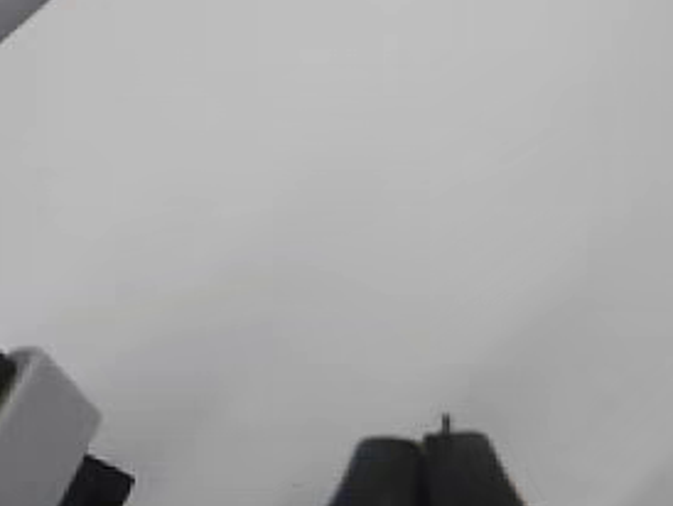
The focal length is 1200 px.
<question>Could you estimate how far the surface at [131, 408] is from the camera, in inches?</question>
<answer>19.6</answer>
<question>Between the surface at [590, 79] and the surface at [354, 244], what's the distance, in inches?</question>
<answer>4.6</answer>
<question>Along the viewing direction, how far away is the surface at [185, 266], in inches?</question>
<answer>20.6</answer>
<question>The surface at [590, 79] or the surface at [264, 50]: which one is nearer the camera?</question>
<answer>surface at [590, 79]</answer>
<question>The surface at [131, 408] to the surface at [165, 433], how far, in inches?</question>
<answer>0.9</answer>
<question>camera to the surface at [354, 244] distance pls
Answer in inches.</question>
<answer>19.4</answer>
